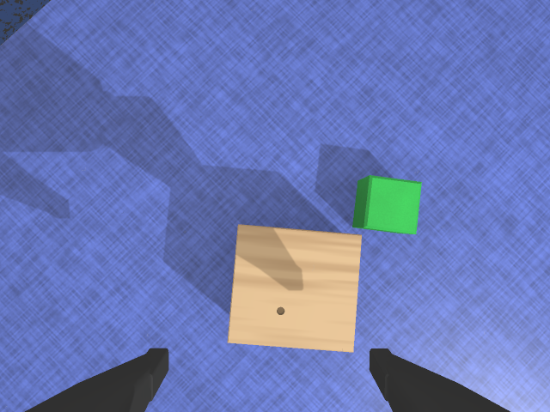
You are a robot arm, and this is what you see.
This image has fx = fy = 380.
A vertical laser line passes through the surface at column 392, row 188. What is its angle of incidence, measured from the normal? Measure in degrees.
around 0 degrees

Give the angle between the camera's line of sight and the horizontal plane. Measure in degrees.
around 87 degrees

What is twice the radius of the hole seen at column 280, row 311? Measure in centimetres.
around 0.4 cm

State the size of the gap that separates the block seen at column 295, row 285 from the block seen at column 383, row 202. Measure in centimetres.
around 0.7 cm

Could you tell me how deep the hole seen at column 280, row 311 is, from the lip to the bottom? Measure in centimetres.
around 0.4 cm

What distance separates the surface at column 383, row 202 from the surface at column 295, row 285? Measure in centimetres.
around 7.0 cm

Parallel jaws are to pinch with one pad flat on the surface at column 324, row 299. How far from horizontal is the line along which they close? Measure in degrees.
around 90 degrees

